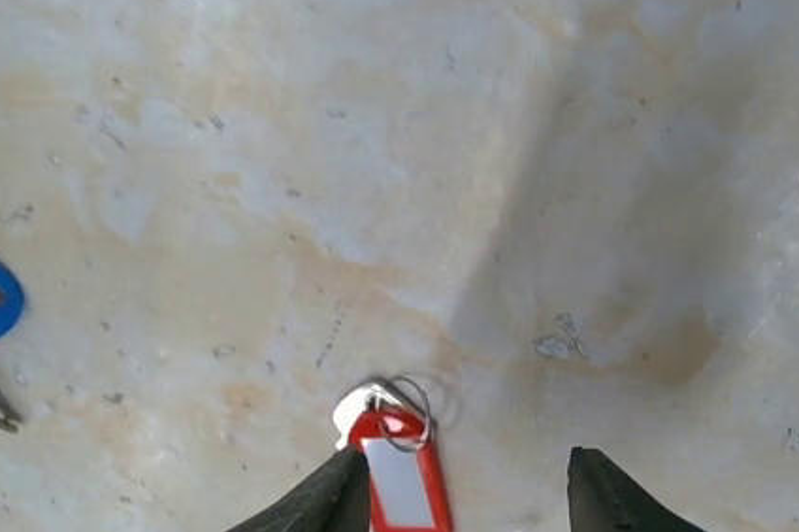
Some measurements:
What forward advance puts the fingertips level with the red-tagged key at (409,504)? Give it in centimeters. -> 1.6cm
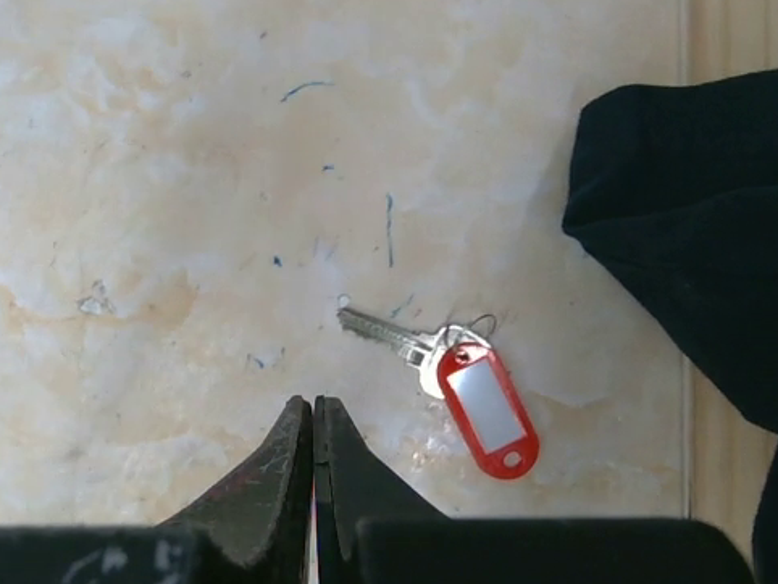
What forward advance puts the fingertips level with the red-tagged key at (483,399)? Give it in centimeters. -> 3.7cm
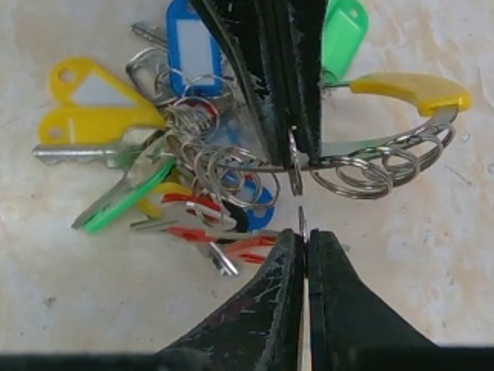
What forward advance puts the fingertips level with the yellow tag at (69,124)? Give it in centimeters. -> 8.5cm
